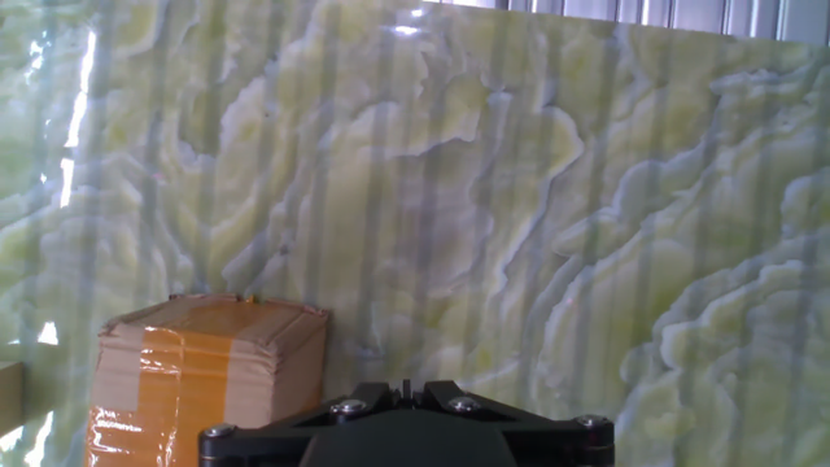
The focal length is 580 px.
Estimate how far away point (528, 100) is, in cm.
41.4
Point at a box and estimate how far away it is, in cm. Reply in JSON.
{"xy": [195, 376], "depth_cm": 30.2}
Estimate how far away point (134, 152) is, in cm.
41.0
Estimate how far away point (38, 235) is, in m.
0.411
